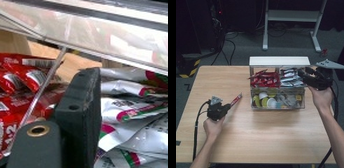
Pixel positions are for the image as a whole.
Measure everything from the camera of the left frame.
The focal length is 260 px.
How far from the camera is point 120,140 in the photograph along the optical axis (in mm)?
143

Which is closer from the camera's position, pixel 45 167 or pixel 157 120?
pixel 45 167

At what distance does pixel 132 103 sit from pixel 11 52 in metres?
0.20

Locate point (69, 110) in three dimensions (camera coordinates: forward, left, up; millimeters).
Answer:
(74, 4, -8)

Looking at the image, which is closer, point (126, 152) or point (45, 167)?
point (45, 167)

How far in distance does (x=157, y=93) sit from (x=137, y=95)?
0.043ft

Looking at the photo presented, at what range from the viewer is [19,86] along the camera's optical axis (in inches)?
7.69

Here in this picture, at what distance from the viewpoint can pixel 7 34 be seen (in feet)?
0.99

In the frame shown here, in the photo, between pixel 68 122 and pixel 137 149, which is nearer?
pixel 68 122

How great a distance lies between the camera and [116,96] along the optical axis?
0.17m

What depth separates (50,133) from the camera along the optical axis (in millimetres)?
72

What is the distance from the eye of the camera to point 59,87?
233mm

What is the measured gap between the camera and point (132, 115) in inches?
5.62

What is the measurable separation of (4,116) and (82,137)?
110 mm

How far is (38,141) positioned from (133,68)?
0.403ft

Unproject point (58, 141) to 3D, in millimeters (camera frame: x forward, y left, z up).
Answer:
(68, 6, -15)

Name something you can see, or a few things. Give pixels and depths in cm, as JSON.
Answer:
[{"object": "white packets", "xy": [153, 139], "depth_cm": 14.6}]

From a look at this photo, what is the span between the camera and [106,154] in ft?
0.54
